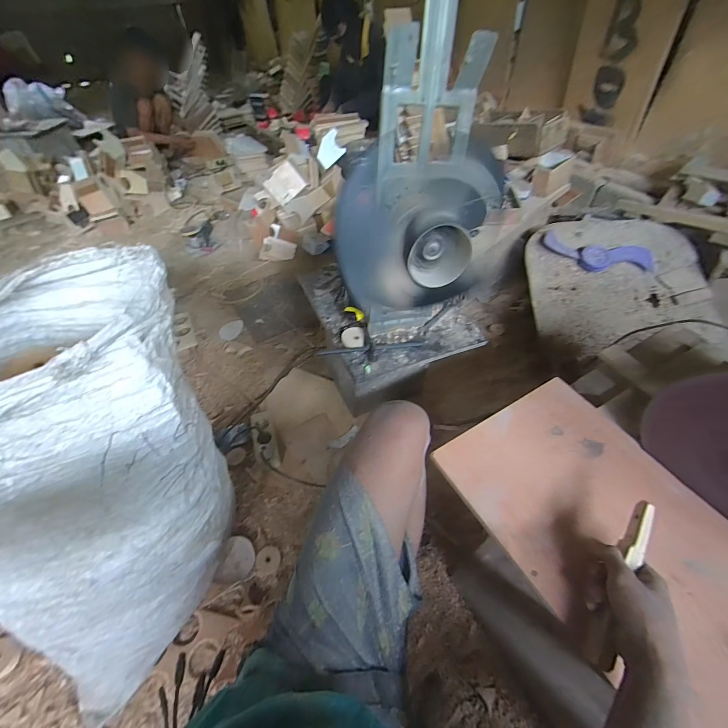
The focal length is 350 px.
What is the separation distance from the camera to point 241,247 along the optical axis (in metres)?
1.850

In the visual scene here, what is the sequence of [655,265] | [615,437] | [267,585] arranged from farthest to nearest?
[655,265]
[267,585]
[615,437]

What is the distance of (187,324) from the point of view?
1.364m

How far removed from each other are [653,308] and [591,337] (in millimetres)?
279

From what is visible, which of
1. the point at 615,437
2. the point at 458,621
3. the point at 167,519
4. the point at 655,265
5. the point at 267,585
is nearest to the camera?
the point at 167,519

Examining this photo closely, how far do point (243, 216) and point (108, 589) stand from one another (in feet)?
6.329

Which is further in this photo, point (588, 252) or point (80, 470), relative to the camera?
point (588, 252)

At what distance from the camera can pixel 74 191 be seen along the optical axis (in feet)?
6.842

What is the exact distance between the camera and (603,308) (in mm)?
1168

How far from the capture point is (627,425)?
0.626 m

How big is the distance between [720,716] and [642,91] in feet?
8.797

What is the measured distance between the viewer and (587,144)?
2140 mm

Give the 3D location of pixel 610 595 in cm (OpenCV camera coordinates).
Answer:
(26.8, 25.2, 38.0)

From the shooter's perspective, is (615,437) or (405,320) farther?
(405,320)

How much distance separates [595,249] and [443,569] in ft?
3.998

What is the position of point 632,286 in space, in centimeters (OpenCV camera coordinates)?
(93.0, -26.8, 120.7)

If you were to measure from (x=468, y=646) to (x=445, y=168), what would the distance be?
2.698 ft

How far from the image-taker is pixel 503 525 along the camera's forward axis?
479 mm

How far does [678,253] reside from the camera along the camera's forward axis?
1.256 m

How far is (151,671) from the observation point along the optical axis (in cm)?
63.8

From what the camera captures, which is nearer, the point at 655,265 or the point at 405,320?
the point at 405,320

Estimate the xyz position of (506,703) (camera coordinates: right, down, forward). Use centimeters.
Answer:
(23.5, 56.1, 57.6)

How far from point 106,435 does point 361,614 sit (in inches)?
14.47
